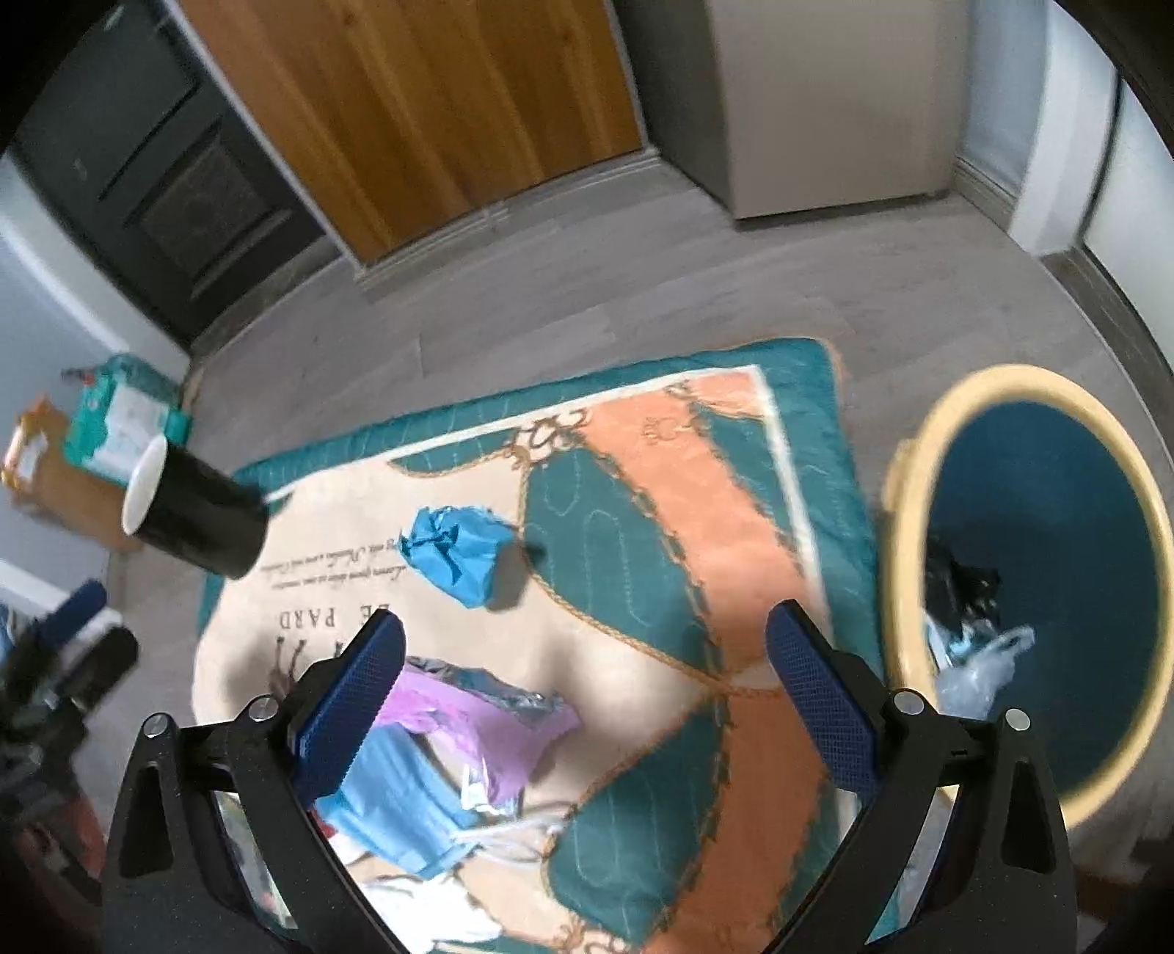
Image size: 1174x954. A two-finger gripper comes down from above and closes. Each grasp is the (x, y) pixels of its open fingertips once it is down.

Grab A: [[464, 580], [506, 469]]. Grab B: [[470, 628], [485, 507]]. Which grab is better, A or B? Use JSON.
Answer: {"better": "B", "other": "finger_hits_object"}

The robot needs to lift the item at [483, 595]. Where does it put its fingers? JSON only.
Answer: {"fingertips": [[432, 602], [497, 498]]}

